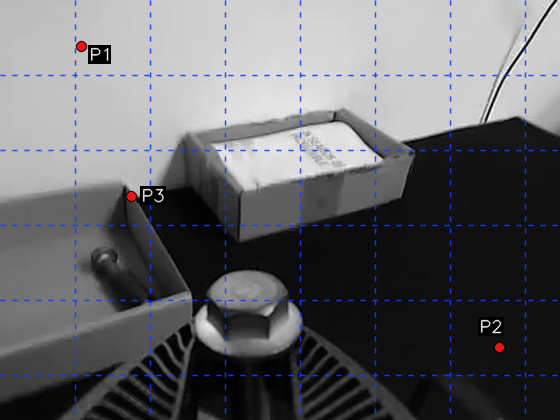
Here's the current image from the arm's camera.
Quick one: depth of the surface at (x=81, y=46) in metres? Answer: 0.424m
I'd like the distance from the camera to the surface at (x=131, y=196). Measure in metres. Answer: 0.438m
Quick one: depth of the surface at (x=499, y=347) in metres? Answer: 0.389m
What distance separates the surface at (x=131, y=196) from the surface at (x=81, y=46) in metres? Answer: 0.114m
